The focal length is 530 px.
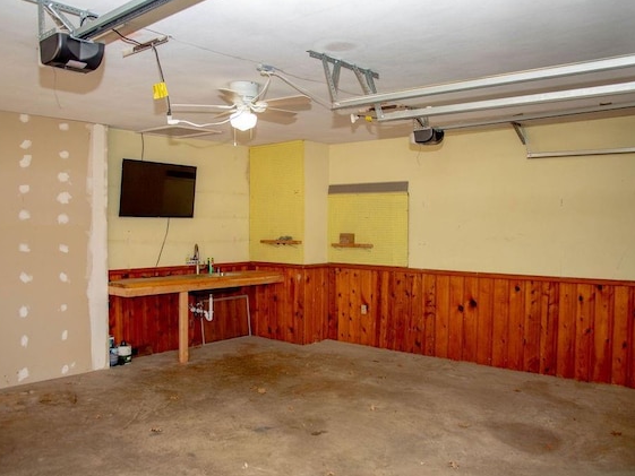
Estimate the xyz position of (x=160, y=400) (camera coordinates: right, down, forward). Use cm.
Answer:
(-128, 132, 425)

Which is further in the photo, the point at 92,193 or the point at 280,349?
the point at 280,349

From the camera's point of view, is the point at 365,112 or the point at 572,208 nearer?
the point at 365,112

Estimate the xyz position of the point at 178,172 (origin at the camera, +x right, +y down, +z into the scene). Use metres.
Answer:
(-1.55, -0.73, 5.83)

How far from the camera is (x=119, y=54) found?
306 cm

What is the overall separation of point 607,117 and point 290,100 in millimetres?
3031

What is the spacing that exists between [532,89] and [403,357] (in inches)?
121

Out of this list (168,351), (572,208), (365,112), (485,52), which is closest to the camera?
(485,52)

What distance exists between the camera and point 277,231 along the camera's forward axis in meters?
6.56

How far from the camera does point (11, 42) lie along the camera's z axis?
9.32 ft

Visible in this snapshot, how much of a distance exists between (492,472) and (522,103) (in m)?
2.13

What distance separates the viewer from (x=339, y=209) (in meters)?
6.55

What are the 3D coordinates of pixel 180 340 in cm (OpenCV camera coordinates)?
(-141, 106, 538)

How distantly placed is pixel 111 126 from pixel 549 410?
15.5ft

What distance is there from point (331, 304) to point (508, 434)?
3.16 metres

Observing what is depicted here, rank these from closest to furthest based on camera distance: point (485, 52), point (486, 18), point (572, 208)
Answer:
point (486, 18)
point (485, 52)
point (572, 208)

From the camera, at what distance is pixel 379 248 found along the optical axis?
6.20m

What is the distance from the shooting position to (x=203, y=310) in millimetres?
6146

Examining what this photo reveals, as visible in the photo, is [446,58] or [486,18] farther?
[446,58]

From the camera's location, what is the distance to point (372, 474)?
10.1 feet

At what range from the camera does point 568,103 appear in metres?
4.34

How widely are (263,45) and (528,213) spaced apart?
3.37 m

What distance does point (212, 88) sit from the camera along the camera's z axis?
3823 millimetres
